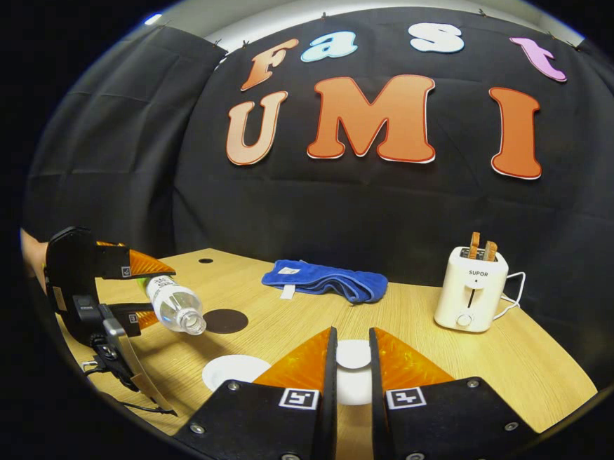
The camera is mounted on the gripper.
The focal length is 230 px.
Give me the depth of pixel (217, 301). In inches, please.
around 18.7 in
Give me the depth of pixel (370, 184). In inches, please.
around 21.4 in
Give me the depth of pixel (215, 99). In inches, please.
around 32.8 in
